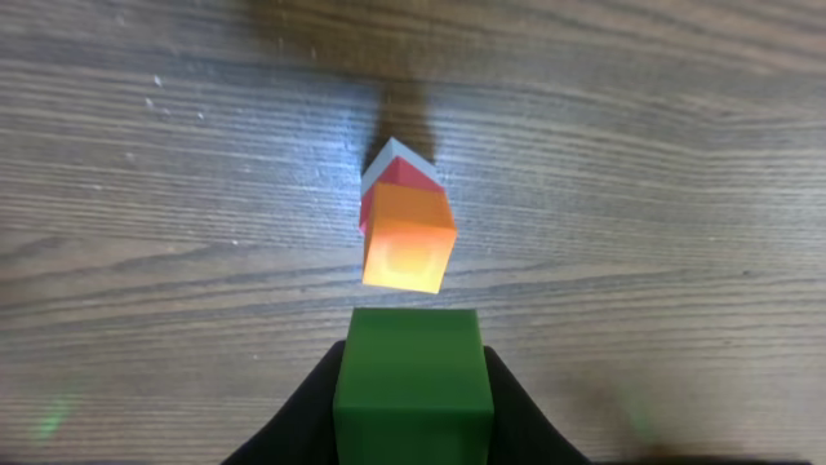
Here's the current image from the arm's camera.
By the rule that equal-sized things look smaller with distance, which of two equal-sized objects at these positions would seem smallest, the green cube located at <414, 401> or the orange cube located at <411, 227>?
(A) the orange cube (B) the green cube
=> A
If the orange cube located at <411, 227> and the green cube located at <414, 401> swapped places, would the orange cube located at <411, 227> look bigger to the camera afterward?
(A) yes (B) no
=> A
